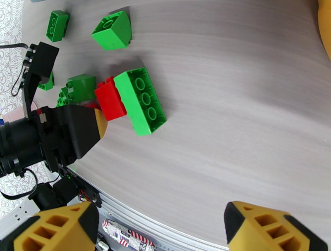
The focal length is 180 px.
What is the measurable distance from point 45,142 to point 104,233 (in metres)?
0.54

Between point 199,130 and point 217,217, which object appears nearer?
point 199,130

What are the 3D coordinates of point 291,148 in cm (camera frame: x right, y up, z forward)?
(12.1, -2.0, 13.0)

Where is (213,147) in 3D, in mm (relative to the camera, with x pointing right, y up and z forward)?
(51, -20, 173)

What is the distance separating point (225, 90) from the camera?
14.4 centimetres

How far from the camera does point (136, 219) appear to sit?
329mm

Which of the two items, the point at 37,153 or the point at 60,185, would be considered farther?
the point at 60,185

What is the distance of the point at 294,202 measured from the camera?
0.14 m

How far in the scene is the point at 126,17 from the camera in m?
0.15

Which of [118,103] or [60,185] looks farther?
[60,185]

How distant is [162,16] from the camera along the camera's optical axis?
0.460 ft

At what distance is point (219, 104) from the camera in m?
0.15

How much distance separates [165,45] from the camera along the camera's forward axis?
0.501ft

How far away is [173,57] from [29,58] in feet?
0.54

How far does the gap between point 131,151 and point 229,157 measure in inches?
5.21

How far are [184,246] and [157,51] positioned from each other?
0.35 meters

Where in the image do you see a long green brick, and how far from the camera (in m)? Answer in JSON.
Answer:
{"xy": [140, 101], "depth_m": 0.161}

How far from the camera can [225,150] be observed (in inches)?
6.59
